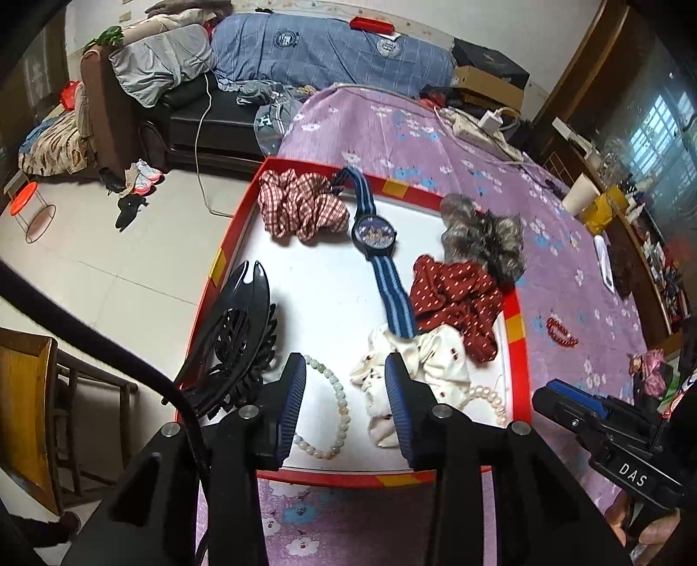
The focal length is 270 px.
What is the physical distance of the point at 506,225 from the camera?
235 millimetres

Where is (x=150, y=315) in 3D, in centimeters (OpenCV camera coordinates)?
(-79.7, 9.8, 87.6)

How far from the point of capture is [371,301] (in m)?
0.220

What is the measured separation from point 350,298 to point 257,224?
0.109 m

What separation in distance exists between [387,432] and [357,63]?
1.636 meters

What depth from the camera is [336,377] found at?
184mm

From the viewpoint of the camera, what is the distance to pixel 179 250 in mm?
1035

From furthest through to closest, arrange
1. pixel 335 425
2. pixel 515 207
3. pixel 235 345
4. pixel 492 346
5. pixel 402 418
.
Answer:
pixel 515 207
pixel 492 346
pixel 335 425
pixel 235 345
pixel 402 418

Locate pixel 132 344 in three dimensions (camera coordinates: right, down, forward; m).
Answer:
(-0.854, 0.210, 0.801)

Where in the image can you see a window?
[664,126]

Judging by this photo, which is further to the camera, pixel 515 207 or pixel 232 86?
pixel 232 86

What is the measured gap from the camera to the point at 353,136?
1.186 feet

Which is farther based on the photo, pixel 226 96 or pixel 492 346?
pixel 226 96

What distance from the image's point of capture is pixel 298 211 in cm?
21.3

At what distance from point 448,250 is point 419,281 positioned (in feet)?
0.165

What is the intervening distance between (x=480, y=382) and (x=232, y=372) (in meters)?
0.200

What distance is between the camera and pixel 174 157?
113.4cm

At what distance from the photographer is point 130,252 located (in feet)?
3.163
